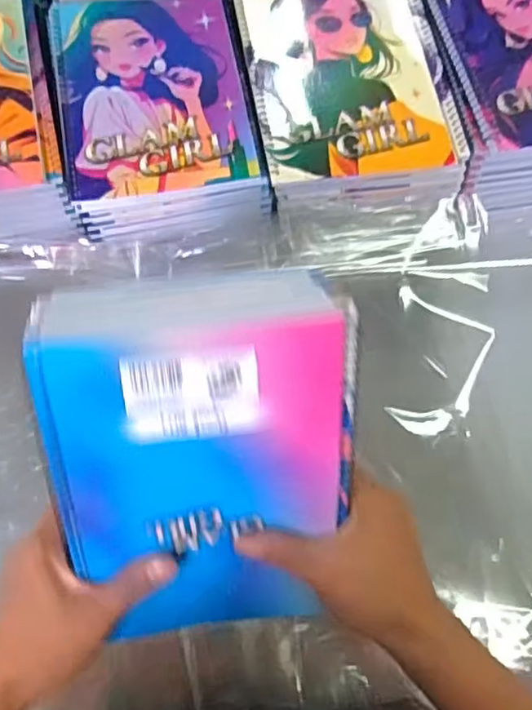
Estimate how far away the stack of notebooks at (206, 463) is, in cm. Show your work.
Opposite edges: (188, 278), (188, 626)
Physical size ≈ 19.4 cm
Size in pixels = 626 − 278 = 348 px
Focal length ≈ 600 px
Distance from the camera = focal length × physical size ÷ size in pixels = 600 × 19.4 ÷ 348 = 33.4 cm
